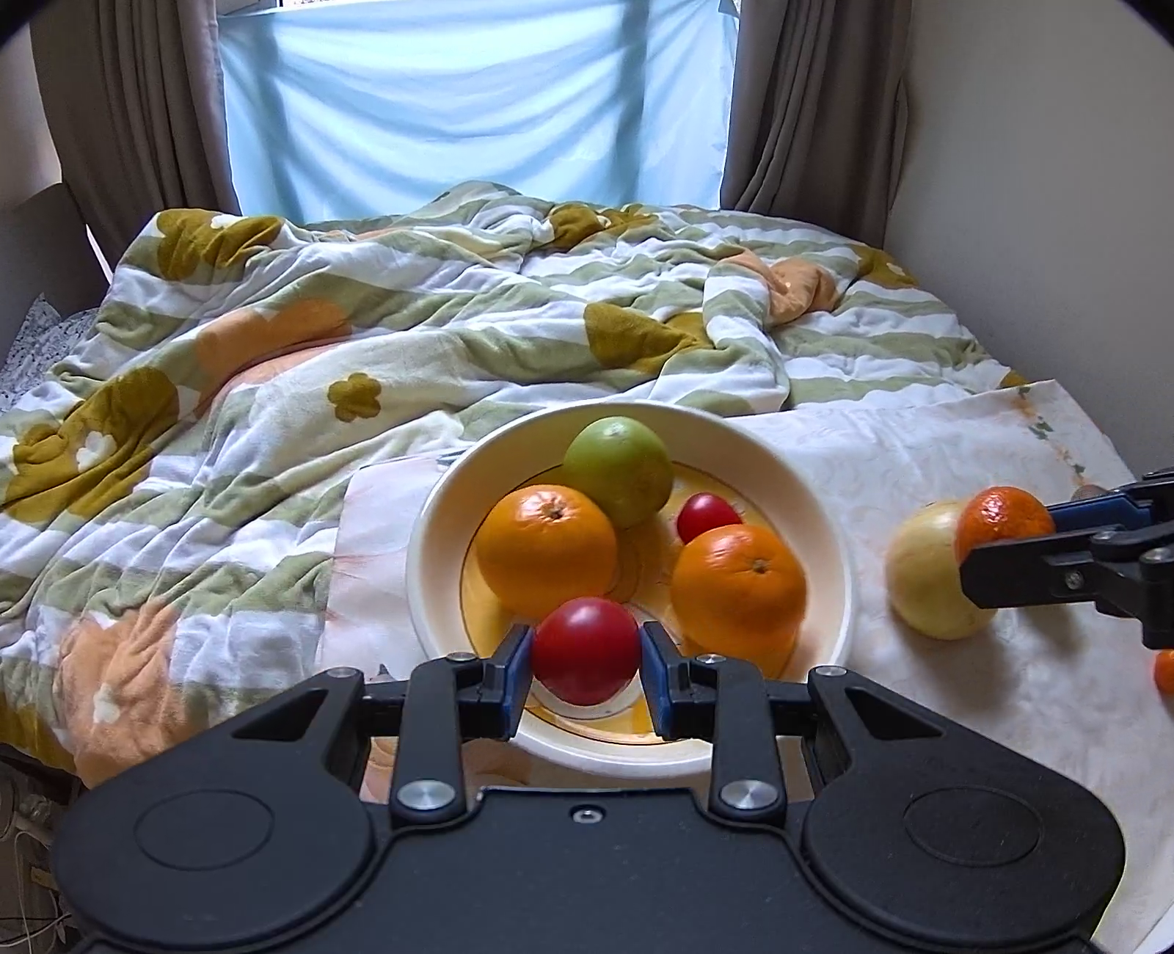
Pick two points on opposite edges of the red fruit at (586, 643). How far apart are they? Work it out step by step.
Actual size ≈ 2.9 cm
Edges: (586, 597), (586, 705)
Size in the image = 705 − 597 = 108 px
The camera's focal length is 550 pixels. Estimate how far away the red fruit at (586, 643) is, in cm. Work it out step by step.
Distance = focal length × actual size / size in the image = 550 × 2.9 / 108 = 14.8 cm
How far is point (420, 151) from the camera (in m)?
1.094
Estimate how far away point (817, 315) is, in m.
0.814
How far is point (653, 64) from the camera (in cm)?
101.4
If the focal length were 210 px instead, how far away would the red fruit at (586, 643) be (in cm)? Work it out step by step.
Distance = focal length × actual size / size in the image = 210 × 2.9 / 108 = 5.6 cm
